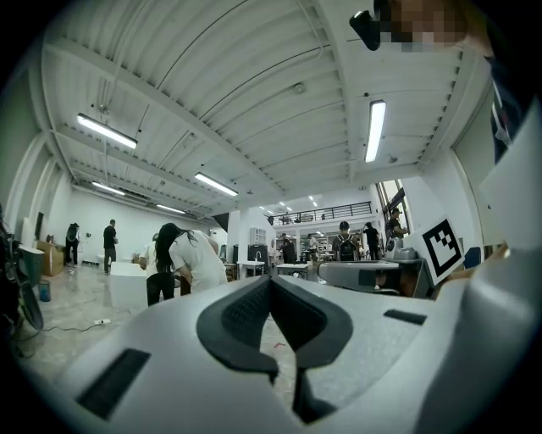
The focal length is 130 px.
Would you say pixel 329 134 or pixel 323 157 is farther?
pixel 323 157

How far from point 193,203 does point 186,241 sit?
395.7 cm

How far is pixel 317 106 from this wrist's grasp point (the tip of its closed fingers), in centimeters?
200.3

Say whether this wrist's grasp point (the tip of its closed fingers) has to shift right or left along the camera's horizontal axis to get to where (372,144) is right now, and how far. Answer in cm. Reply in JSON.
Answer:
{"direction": "right", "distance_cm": 150.7}

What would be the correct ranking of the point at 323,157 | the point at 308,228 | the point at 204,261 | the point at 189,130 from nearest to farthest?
the point at 204,261
the point at 189,130
the point at 323,157
the point at 308,228

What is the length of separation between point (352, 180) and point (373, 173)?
60.6 centimetres

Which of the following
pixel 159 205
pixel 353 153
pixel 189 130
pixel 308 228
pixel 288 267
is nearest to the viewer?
pixel 189 130

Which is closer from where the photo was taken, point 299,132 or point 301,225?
point 299,132

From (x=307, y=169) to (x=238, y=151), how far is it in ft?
5.02

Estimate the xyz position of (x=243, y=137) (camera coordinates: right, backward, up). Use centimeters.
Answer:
(-40.4, -189.0, 122.8)

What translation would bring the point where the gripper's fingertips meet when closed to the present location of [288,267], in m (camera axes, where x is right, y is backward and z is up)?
(0.477, -2.788, -1.267)

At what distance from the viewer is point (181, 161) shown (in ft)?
7.51

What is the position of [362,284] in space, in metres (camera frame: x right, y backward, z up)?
(0.124, -0.133, -0.095)

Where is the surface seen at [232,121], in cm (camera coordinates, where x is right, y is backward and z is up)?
(-51.5, -157.3, 131.5)

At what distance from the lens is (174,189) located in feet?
11.15

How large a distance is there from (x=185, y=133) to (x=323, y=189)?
329.8 centimetres

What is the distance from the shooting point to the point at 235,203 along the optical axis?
14.302ft

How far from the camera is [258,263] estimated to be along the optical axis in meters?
3.54

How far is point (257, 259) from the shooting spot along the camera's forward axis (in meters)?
3.73

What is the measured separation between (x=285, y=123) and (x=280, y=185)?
6.266ft

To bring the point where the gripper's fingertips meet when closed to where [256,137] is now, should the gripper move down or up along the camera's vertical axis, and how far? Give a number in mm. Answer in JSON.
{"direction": "up", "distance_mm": 1281}

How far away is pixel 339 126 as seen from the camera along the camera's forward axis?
5.251ft

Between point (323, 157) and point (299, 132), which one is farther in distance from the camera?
point (323, 157)

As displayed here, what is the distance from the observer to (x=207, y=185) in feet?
11.05

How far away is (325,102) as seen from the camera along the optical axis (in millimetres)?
1249

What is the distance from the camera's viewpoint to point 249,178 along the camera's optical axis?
3114mm

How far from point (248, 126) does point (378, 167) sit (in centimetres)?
310.9
